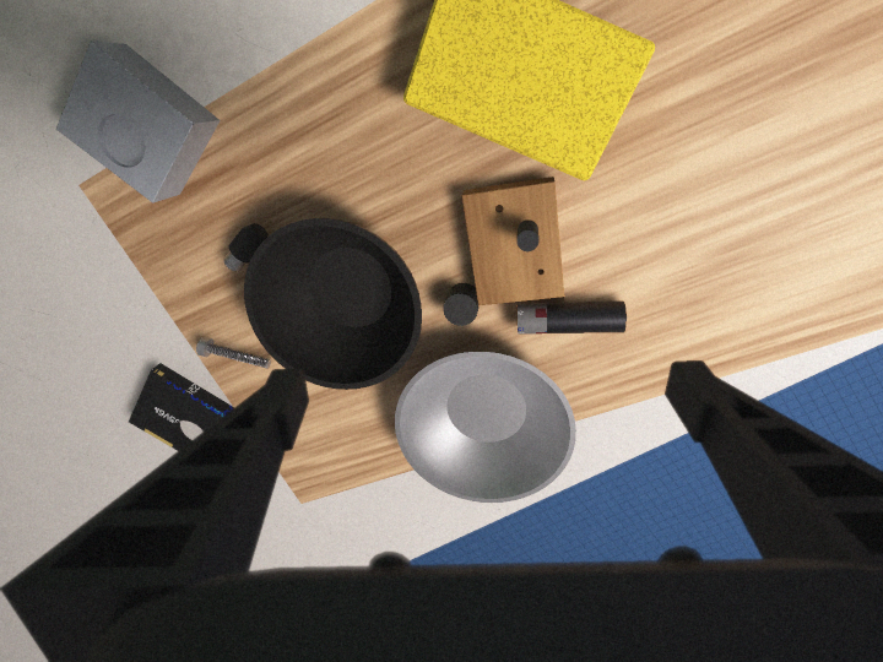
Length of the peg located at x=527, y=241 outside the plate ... 0.026 m
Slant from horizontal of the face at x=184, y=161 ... 90 degrees
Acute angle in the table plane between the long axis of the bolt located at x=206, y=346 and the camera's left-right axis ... 12 degrees
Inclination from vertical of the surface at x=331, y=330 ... 41 degrees
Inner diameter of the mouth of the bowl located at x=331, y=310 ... 0.110 m
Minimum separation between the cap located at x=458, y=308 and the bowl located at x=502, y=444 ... 0.018 m
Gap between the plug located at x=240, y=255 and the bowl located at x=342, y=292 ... 0.017 m
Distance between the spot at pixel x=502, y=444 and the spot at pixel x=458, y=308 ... 0.126 m
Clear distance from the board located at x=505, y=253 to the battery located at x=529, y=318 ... 0.005 m
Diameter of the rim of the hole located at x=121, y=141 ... 0.031 m
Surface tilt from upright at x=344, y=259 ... 90 degrees
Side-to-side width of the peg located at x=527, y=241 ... 0.013 m
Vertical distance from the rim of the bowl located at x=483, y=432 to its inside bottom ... 0.030 m
